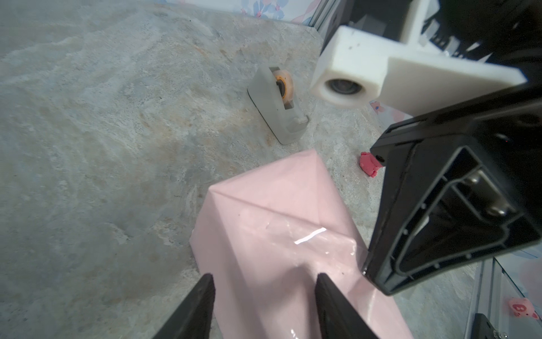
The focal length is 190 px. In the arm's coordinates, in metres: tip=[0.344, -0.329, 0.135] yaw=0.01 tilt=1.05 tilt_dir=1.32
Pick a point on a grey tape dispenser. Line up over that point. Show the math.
Grey tape dispenser: pixel (275, 108)
Spot straight below the gripper: (267, 279)
Offset right in the image ≈ 0.052 m
Offset up in the image ≈ 0.222 m
Image right, in the arm's axes = (cos(yaw), sin(yaw)) = (cos(0.01), sin(0.01)) = (1.000, 0.010)
Image up, in the arm's axes = (-sin(yaw), cos(yaw)) = (-0.010, 1.000)
Move = offset right × image right + offset up × image up = 0.052 × (1.000, 0.010) + 0.222 × (-0.010, 1.000) = (0.050, 0.223) m
New position = tip + move = (0.344, -0.329) + (0.050, 0.223) = (0.394, -0.106) m
Distance to move = √(0.050² + 0.223²) = 0.229 m
Lined up before moving (within 0.02 m)? 0.229 ≥ 0.02, so no
